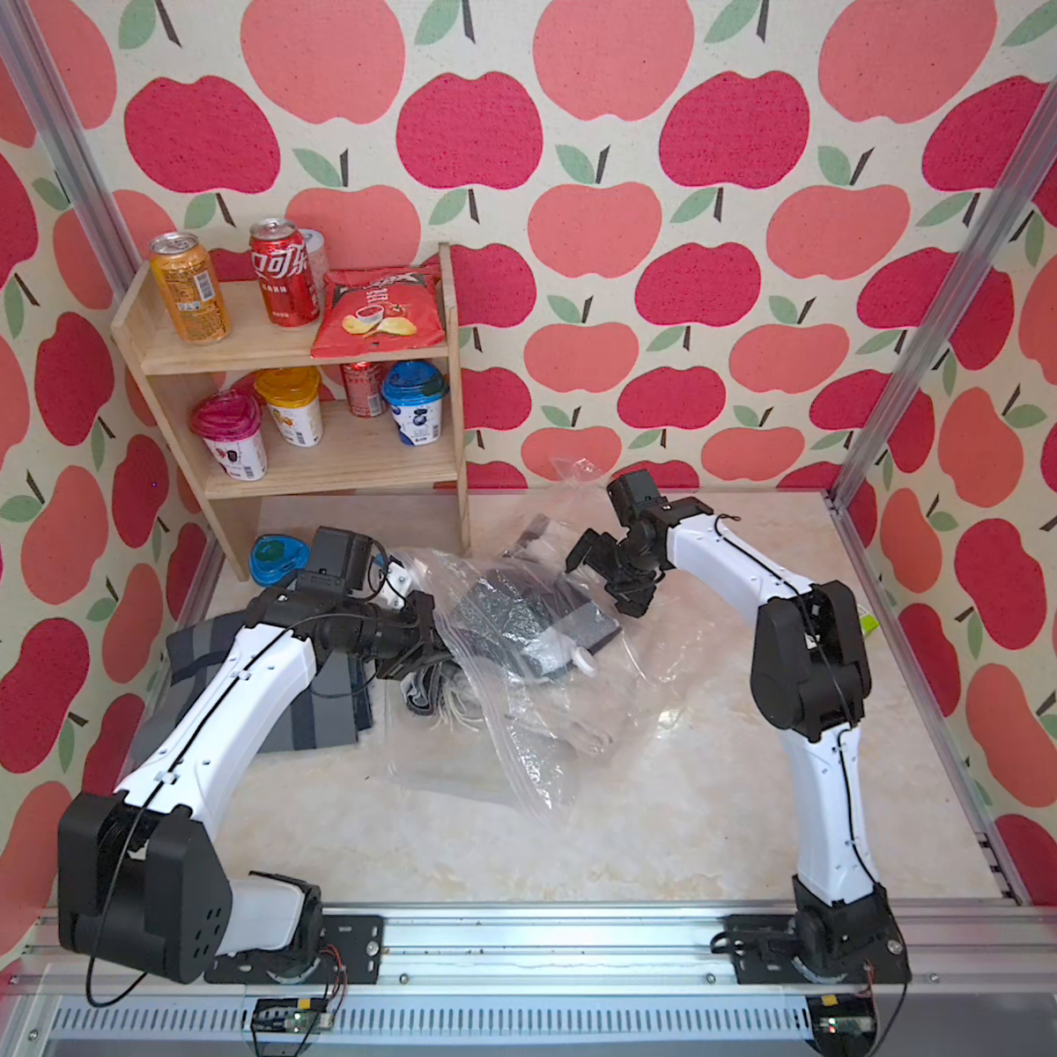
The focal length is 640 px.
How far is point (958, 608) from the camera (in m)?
0.949
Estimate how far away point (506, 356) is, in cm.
105.2
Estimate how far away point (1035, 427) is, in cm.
81.9
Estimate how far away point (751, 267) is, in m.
0.950
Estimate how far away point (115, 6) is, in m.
0.717
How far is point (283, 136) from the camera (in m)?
0.813
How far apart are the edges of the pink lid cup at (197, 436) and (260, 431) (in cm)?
8.4
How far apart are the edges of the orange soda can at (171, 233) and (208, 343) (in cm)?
12.1
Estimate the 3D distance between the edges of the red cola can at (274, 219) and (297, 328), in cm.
12.3
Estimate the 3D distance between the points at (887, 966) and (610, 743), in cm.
38.9
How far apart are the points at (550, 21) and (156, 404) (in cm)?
65.4
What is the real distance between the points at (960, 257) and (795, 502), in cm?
45.7
